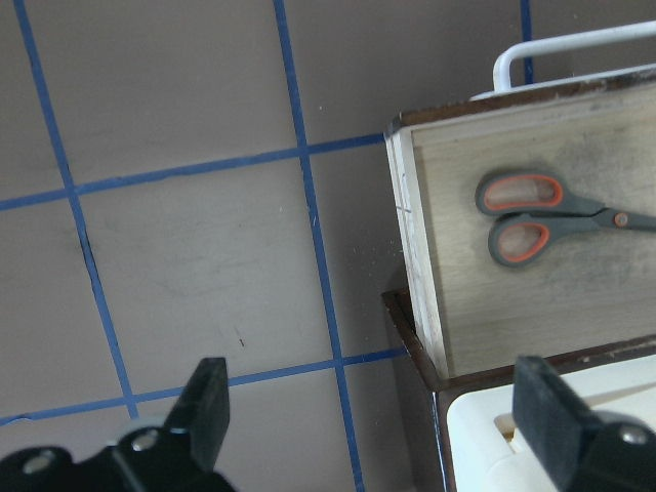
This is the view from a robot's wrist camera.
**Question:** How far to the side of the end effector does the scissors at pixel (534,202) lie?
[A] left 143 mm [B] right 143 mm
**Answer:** B

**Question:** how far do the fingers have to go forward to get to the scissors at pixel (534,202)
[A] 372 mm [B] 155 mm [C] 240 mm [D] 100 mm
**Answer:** C

